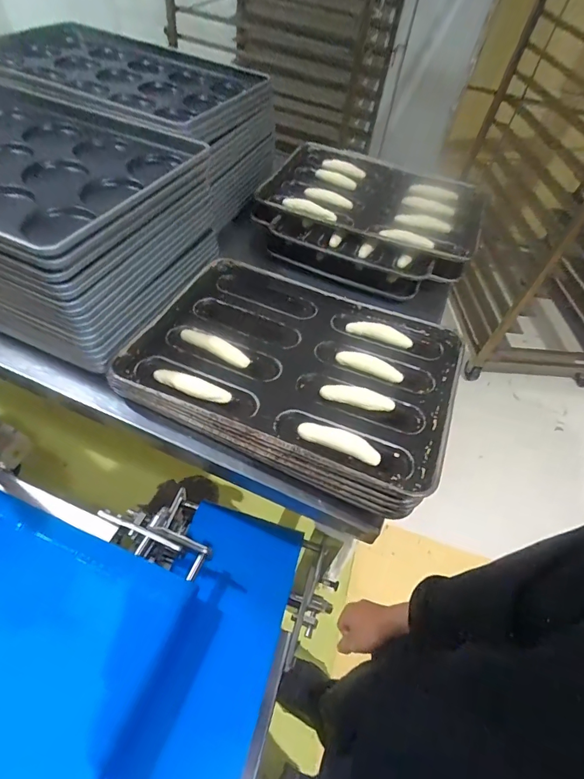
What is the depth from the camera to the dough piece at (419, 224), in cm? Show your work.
Edge pixels: (395, 216), (451, 228)
Actual size parallel to the image plane ≈ 14.2 cm
Size in pixels = √((451 − 395)² + (228 − 216)²) = 57 px
Focal length ≈ 420 px
Distance from the camera = focal length × actual size / size in pixels = 420 × 14.2 / 57 = 104.6 cm
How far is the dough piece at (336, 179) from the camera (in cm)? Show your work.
Edge pixels: (315, 172), (356, 186)
Actual size parallel to the image plane ≈ 12.3 cm
Size in pixels = √((356 − 315)² + (186 − 172)²) = 43 px
Distance from the camera = focal length × actual size / size in pixels = 420 × 12.3 / 43 = 120.1 cm
